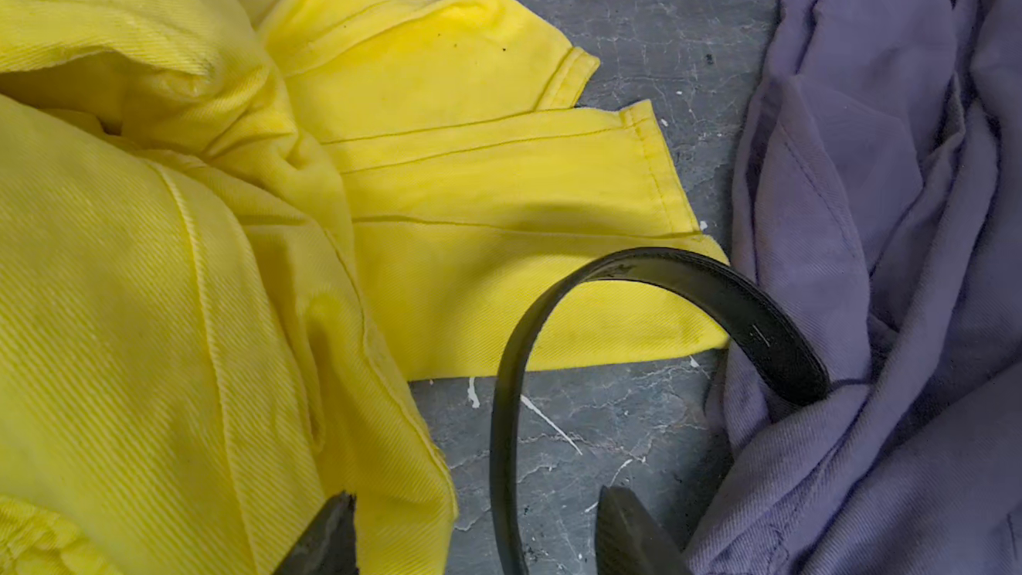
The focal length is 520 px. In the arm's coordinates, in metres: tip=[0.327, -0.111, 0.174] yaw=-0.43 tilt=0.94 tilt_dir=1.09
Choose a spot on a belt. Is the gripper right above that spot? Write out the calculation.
Belt: at (661, 270)
Spot straight below the gripper: (454, 523)
Error right in the image ≈ 0.096 m
Error up in the image ≈ 0.101 m
Image right, in the arm's axes = (cos(yaw), sin(yaw)) = (cos(-0.43), sin(-0.43)) = (0.909, -0.417)
Image up, in the arm's axes = (-sin(yaw), cos(yaw)) = (0.417, 0.909)
Move = error right · image right + error up · image up = 0.096 · (0.909, -0.417) + 0.101 · (0.417, 0.909) = (0.129, 0.052) m
New position = tip + move = (0.327, -0.111) + (0.129, 0.052) = (0.456, -0.059) m
Length of the move = √(0.129² + 0.052²) = 0.139 m
Lined up (within 0.02 m)? 0.139 ≥ 0.02, so no
